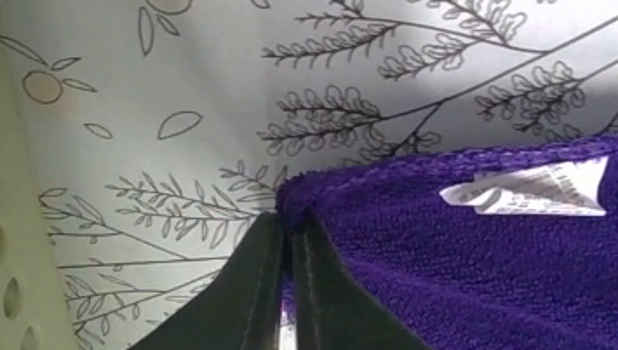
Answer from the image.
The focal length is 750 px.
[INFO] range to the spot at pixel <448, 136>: 0.146 m.
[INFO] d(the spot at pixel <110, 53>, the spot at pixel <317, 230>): 0.055 m.
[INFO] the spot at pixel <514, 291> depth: 0.158 m.
